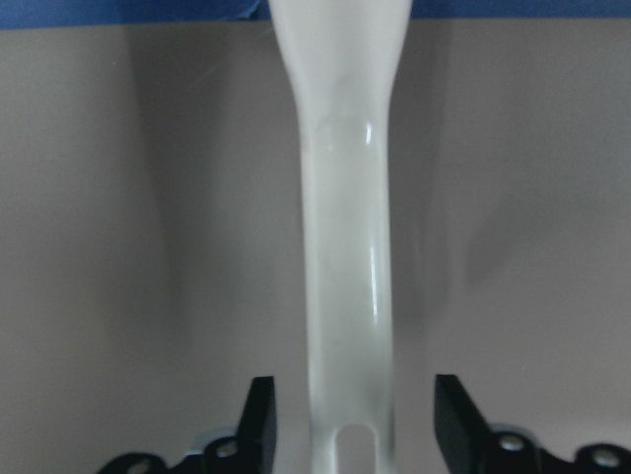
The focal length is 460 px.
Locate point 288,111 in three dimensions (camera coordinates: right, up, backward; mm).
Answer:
(-11, 48, -171)

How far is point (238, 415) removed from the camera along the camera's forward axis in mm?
230

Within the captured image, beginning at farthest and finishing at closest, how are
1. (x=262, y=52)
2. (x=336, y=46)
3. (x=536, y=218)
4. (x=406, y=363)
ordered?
(x=406, y=363) > (x=536, y=218) > (x=262, y=52) > (x=336, y=46)

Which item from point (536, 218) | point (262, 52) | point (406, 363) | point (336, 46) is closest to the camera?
point (336, 46)

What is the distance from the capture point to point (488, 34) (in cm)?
16.1

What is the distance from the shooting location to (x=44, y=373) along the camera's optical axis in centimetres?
22.0

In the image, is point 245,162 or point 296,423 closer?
point 245,162

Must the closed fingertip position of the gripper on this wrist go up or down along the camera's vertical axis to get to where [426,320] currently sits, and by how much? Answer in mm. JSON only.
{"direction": "up", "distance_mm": 20}

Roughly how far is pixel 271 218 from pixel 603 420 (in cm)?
19.8

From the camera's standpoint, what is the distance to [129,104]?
0.170 m

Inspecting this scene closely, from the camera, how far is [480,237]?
192 mm

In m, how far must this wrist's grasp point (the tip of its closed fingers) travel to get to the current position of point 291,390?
0.071

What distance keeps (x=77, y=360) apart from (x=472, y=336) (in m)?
0.186

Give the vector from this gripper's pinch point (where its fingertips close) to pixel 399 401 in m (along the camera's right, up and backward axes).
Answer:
(0.028, -0.023, -0.067)

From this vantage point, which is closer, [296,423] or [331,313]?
[331,313]

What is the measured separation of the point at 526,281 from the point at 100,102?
189mm

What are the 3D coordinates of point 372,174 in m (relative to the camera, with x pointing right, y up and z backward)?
(0.014, 0.017, -0.118)

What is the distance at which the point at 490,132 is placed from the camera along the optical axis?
0.175 m

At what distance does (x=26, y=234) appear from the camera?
0.627 ft

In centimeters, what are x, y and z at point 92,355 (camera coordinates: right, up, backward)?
(-10.7, -5.5, -21.5)

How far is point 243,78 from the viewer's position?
167 millimetres

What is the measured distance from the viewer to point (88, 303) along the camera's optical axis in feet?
0.670

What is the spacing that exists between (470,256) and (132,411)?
0.590 ft

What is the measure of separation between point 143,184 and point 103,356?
90mm

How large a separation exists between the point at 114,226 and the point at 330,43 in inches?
4.87

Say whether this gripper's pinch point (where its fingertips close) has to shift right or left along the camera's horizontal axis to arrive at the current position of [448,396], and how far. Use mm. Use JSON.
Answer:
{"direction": "right", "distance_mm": 27}
